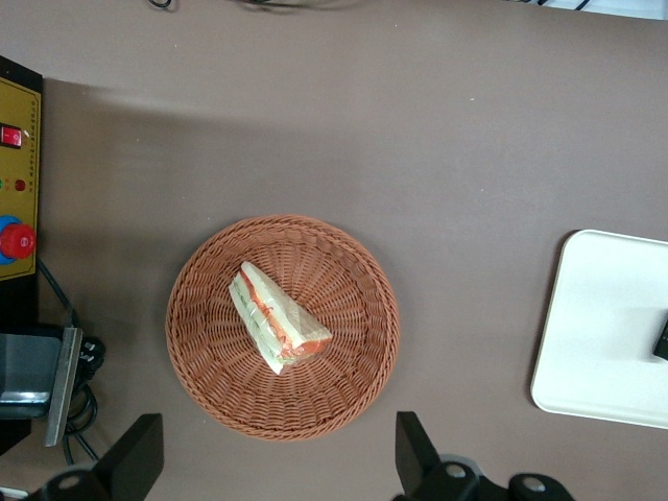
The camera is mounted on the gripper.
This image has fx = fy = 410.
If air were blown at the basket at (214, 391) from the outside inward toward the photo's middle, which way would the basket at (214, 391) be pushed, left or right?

Right

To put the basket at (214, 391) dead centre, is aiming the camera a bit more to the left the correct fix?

Yes

